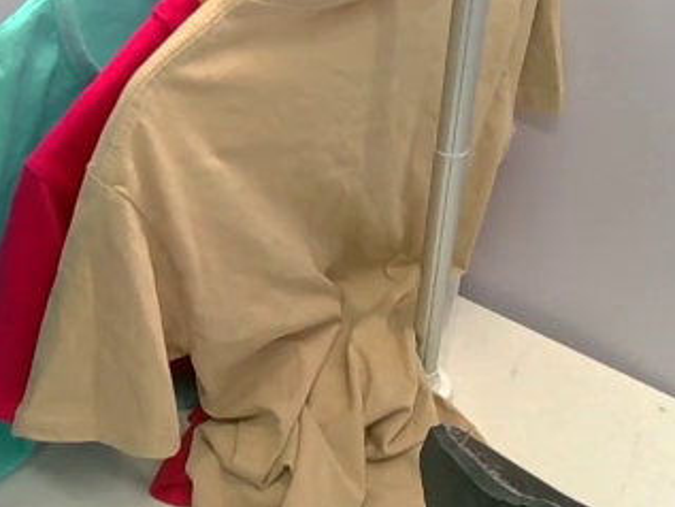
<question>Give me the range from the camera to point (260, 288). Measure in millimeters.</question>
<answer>about 611 millimeters</answer>
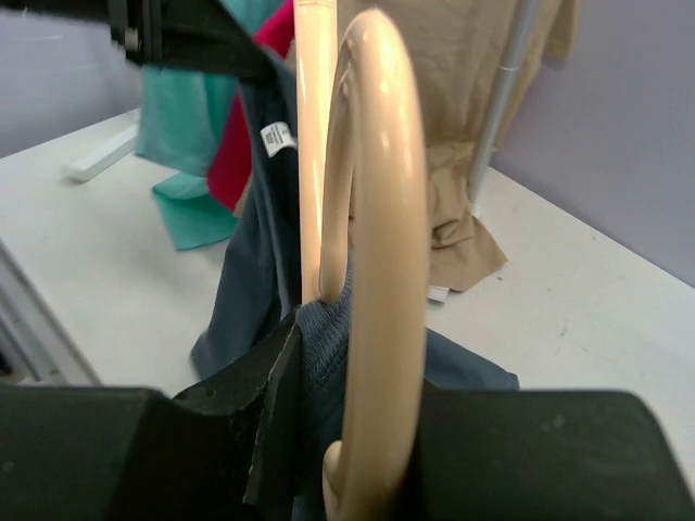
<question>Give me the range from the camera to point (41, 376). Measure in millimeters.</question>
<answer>about 489 millimeters</answer>
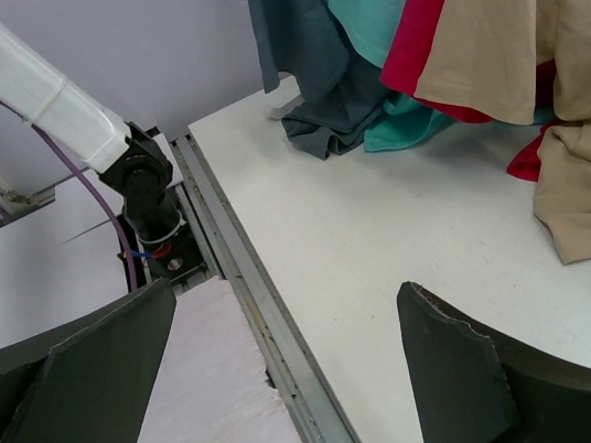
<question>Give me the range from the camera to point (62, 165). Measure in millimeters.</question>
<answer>about 811 millimeters</answer>
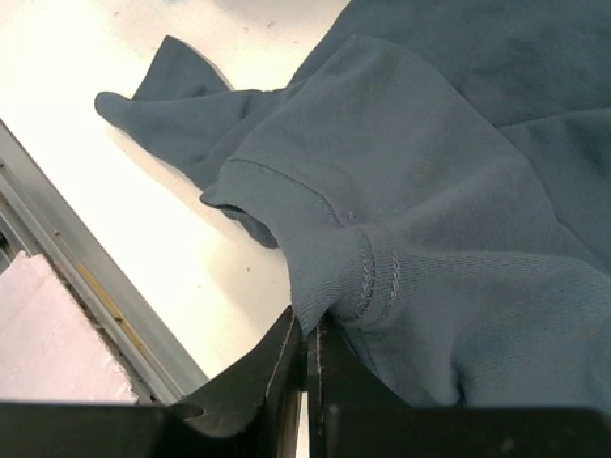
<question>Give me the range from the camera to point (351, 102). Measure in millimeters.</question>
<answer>about 263 millimeters</answer>
